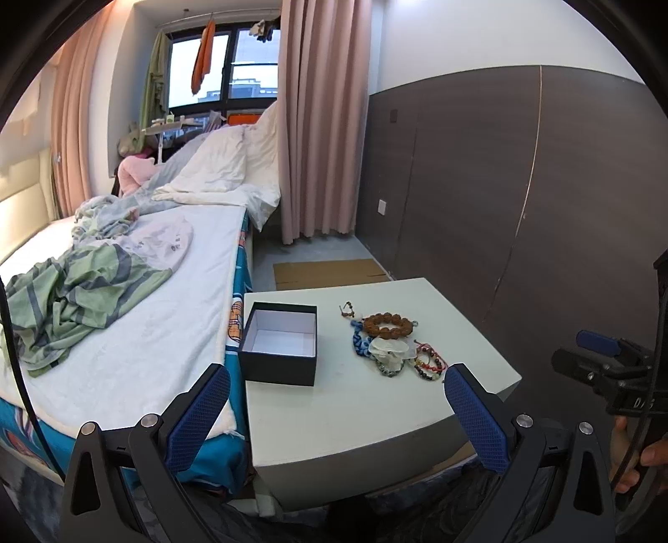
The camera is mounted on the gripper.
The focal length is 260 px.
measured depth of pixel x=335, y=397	332 mm
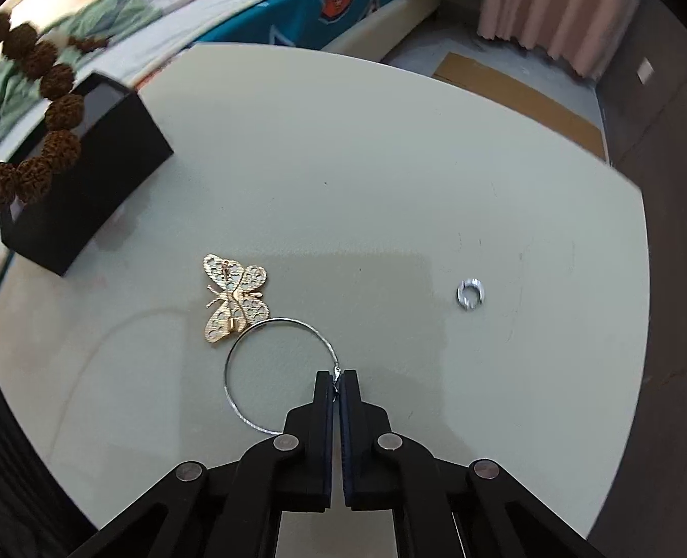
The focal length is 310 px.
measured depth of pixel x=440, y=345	132 mm
